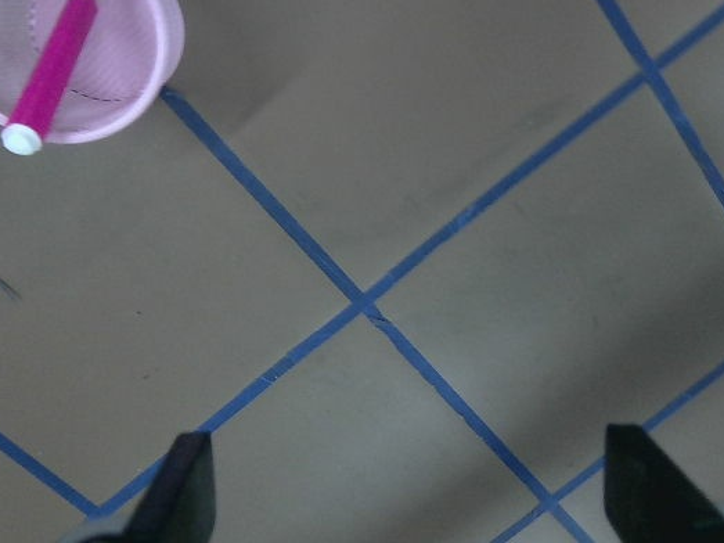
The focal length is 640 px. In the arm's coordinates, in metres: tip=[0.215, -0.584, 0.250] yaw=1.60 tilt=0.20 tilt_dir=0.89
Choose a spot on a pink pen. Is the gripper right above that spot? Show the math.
Pink pen: pixel (24, 135)
Where the gripper would land: (313, 207)
Offset right in the image ≈ -0.126 m
Offset up in the image ≈ 0.065 m
Image right, in the arm's axes = (cos(yaw), sin(yaw)) = (cos(1.60), sin(1.60)) = (-0.029, 1.000)
Image up, in the arm's axes = (-sin(yaw), cos(yaw)) = (-1.000, -0.029)
Move = offset right · image right + offset up · image up = -0.126 · (-0.029, 1.000) + 0.065 · (-1.000, -0.029) = (-0.061, -0.128) m
Target = tip + move = (0.215, -0.584) + (-0.061, -0.128) = (0.154, -0.712) m
Distance to move = √((-0.061)² + (-0.128)²) = 0.142 m
Lined up (within 0.02 m)? 0.142 ≥ 0.02, so no
